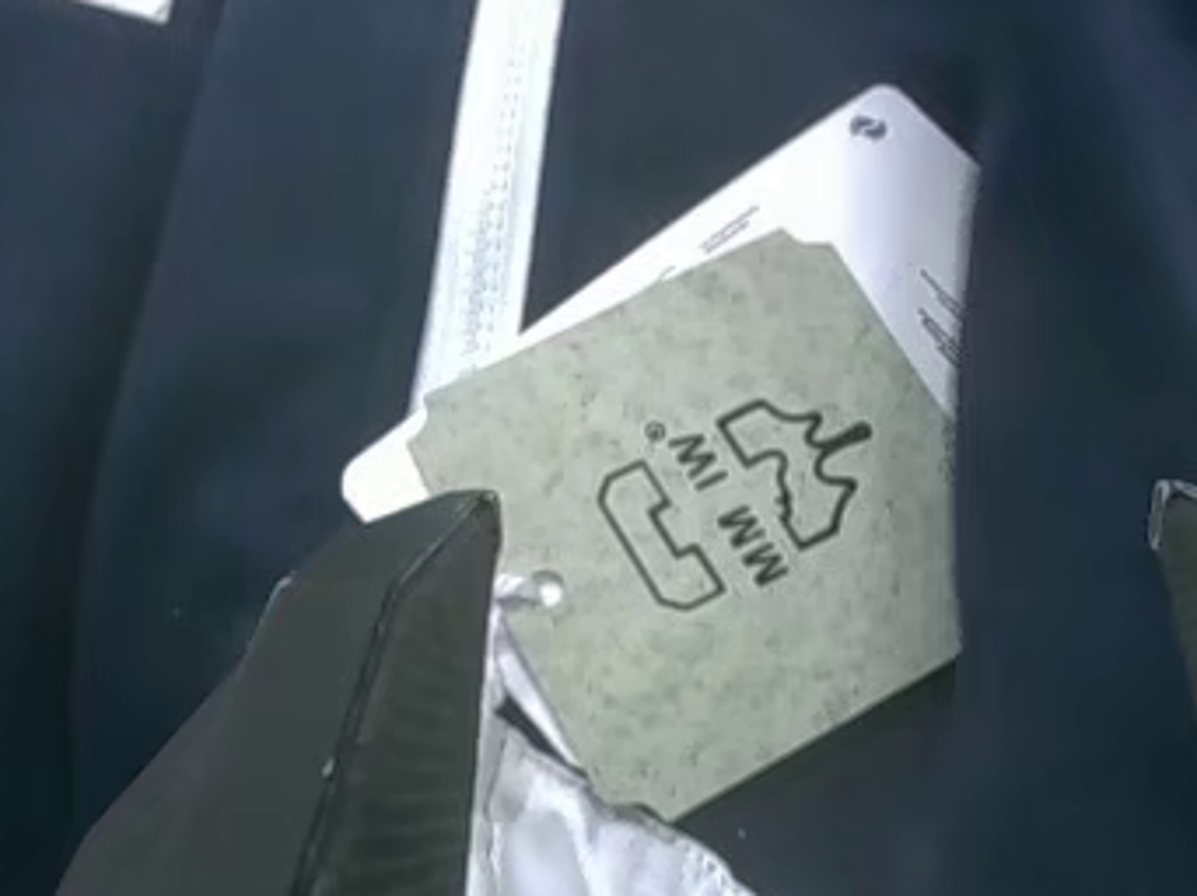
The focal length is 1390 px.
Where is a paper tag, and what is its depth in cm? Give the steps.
Pixel: (698, 509)
Edges: (516, 629), (930, 394)
Apparent size = √((930 − 516)² + (629 − 394)²) = 476 px
Physical size ≈ 6.1 cm
Distance from the camera = focal length × physical size ÷ apparent size = 1390 × 6.1 ÷ 476 = 17.8 cm
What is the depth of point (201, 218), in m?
0.207
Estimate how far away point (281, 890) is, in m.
0.061
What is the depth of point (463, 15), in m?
0.223
